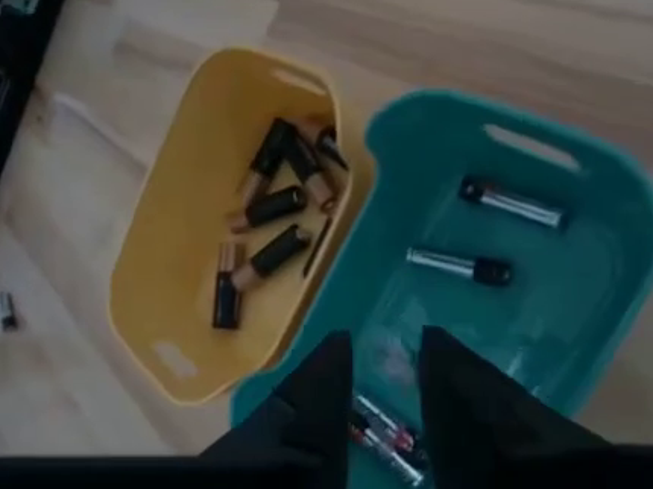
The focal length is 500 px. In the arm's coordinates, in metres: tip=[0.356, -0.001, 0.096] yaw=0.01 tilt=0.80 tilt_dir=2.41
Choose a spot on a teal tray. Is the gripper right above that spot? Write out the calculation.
Teal tray: pixel (571, 289)
Going straight down, the gripper lands at: (521, 341)
Gap right in the picture: about 0.019 m
Gap up in the picture: about 0.019 m
Picture right, in the arm's axes = (cos(yaw), sin(yaw)) = (cos(0.01), sin(0.01)) = (1.000, 0.010)
Picture up, in the arm's axes = (-sin(yaw), cos(yaw)) = (-0.010, 1.000)
Move = gap right * picture right + gap up * picture up = 0.019 * (1.000, 0.010) + 0.019 * (-0.010, 1.000) = (0.019, 0.019) m
Target = tip + move = (0.356, -0.001) + (0.019, 0.019) = (0.375, 0.018) m
Length of the move = sqrt(0.019^2 + 0.019^2) = 0.027 m
Lined up (within 0.02 m)? 0.027 >= 0.02, so no
